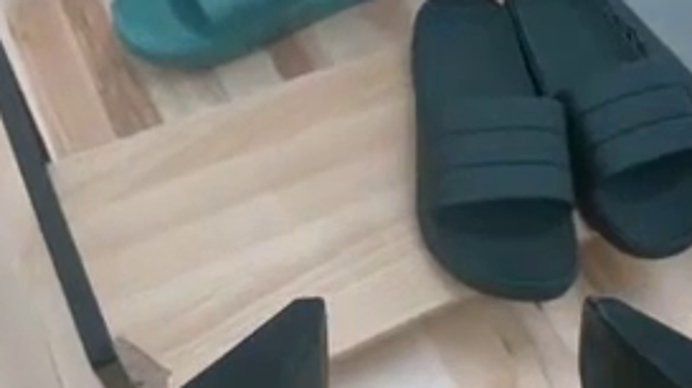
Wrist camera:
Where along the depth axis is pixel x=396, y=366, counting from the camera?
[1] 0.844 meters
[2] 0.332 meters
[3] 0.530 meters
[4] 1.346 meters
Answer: [3]
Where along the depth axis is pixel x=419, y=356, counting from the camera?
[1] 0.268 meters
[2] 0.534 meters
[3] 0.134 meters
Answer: [2]
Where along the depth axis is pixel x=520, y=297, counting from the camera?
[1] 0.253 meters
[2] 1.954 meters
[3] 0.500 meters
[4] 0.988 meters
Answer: [3]
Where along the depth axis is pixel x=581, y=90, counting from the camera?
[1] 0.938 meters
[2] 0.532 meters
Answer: [2]
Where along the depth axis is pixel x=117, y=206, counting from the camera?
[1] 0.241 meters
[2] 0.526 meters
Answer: [2]
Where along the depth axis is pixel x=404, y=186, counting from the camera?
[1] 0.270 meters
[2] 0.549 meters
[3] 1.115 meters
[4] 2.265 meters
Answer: [2]
